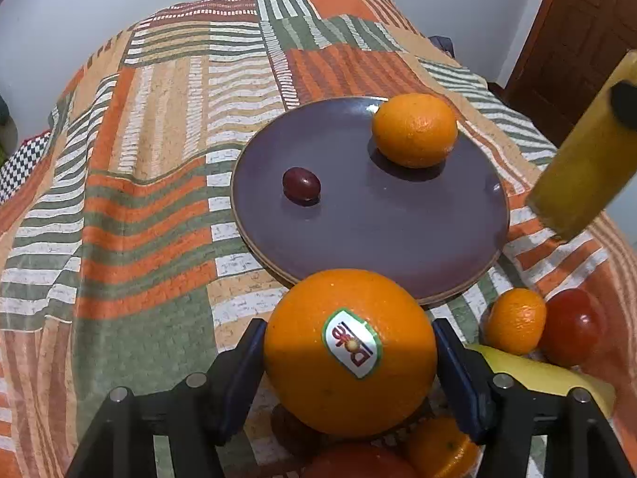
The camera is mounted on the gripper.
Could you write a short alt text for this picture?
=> A gripper holds an orange fruit near a dark plate on a striped, patterned cloth.
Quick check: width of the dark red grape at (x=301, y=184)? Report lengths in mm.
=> Best guess: 25mm.
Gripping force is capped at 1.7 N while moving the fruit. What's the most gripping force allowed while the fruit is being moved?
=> 1.7 N
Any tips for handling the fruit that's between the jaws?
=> Grip gently, don't squeeze too hard.
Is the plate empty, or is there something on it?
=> It isn't empty; a round orange fruit and a small dark red oval item are on it.
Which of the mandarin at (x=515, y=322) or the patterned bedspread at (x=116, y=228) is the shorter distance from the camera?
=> It looks like the mandarin is nearer.
